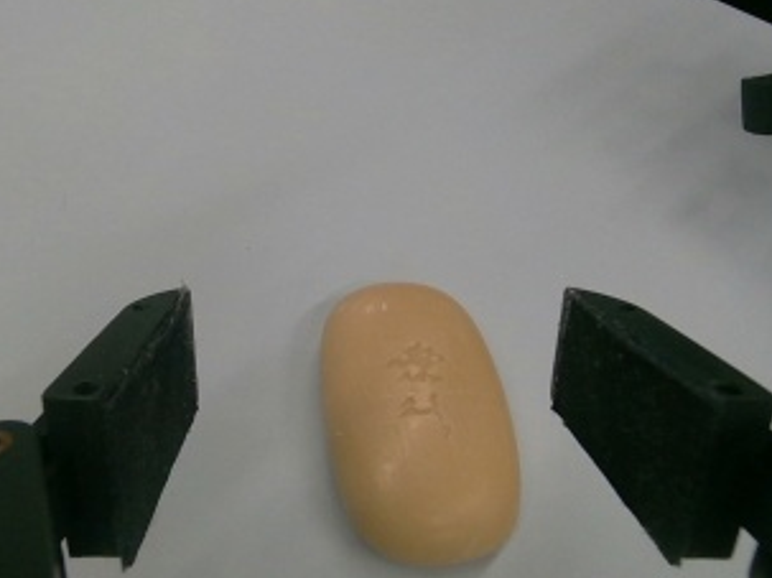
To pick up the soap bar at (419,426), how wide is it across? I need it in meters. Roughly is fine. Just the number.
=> 0.05
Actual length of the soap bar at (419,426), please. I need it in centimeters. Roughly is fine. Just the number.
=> 9
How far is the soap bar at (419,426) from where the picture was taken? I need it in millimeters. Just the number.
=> 161
